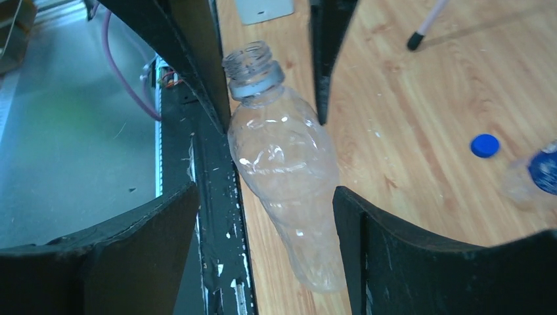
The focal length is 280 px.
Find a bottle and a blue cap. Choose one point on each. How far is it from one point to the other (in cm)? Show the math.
Bottle: at (279, 140), depth: about 15.5 cm
Blue cap: at (484, 146), depth: about 35.8 cm
Gap in the image plane: about 26.6 cm
Depth gap = 35.8 - 15.5 = 20.3 cm
Straight-line distance = sqrt(gap in the image plane^2 + depth gap^2) = sqrt(26.6^2 + 20.3^2) = 33.5 cm
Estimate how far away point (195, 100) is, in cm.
49.7
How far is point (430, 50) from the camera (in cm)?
44.8
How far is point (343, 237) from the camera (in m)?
0.128
